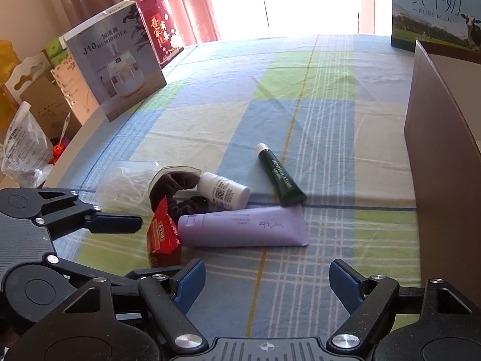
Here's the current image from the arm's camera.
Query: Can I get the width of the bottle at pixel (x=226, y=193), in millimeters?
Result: For the bottle at pixel (x=226, y=193), the width is 25 millimeters.
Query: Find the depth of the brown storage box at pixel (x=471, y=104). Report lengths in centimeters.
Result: The depth of the brown storage box at pixel (x=471, y=104) is 21.2 centimeters.
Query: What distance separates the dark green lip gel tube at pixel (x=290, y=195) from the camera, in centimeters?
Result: The depth of the dark green lip gel tube at pixel (x=290, y=195) is 24.1 centimeters.
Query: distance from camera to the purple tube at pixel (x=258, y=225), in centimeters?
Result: Looking through the camera, the purple tube at pixel (x=258, y=225) is about 22.0 centimeters away.
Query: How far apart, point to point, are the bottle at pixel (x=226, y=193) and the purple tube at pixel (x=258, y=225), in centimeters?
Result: The vector from the bottle at pixel (x=226, y=193) to the purple tube at pixel (x=258, y=225) has a length of 4.2 centimeters.
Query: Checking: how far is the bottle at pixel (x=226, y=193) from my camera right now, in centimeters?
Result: In camera coordinates, the bottle at pixel (x=226, y=193) has a depth of 23.6 centimeters.
